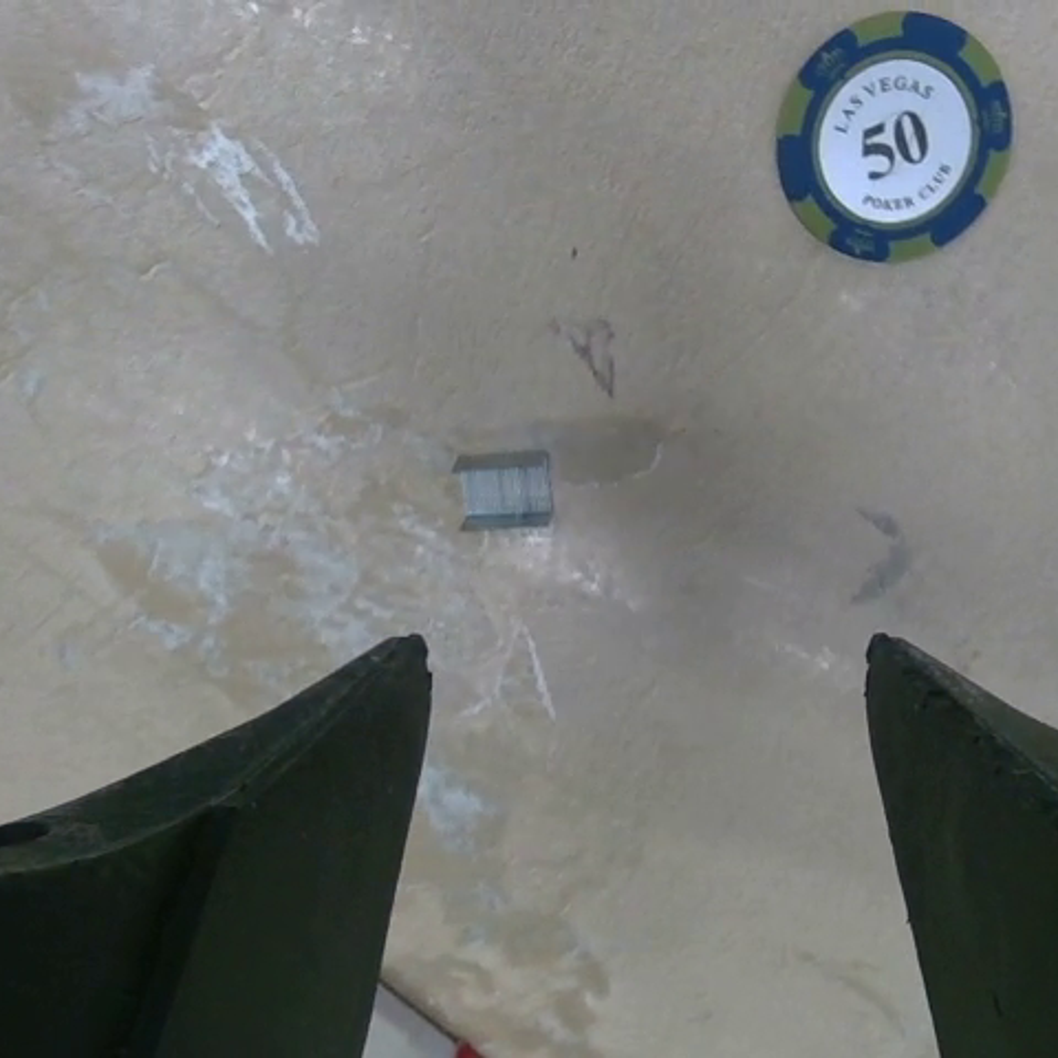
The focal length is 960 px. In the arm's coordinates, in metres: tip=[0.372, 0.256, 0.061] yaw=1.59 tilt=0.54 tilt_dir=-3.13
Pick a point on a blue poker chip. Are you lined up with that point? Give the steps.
Blue poker chip: pixel (895, 133)
Where the gripper would land: (641, 602)
Gap right in the picture ≈ 0.044 m
Gap up in the picture ≈ 0.089 m
Picture right, in the arm's axes = (cos(yaw), sin(yaw)) = (cos(1.59), sin(1.59)) = (-0.019, 1.000)
Picture up, in the arm's axes = (-sin(yaw), cos(yaw)) = (-1.000, -0.019)
Move = gap right × picture right + gap up × picture up = 0.044 × (-0.019, 1.000) + 0.089 × (-1.000, -0.019) = (-0.090, 0.042) m
Target = tip + move = (0.372, 0.256) + (-0.090, 0.042) = (0.282, 0.298) m
Length of the move = √((-0.090)² + 0.042²) = 0.099 m
Lined up (within 0.02 m)? 0.099 ≥ 0.02, so no
